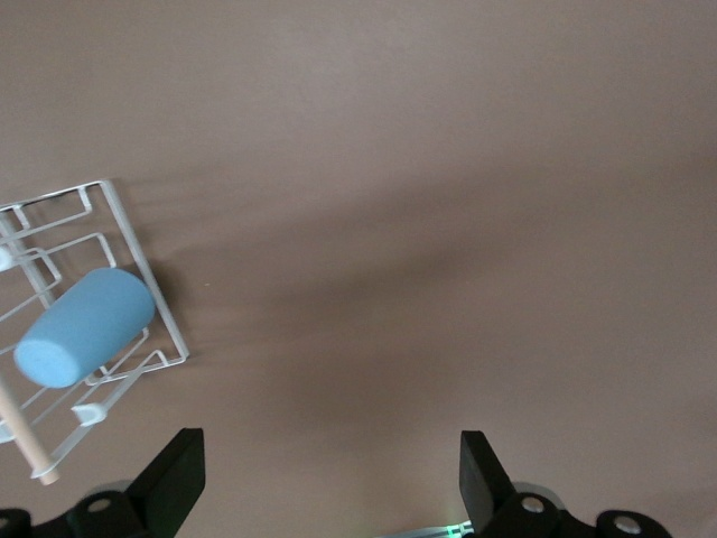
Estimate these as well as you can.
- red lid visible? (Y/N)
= N
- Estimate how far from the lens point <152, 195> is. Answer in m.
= 0.466
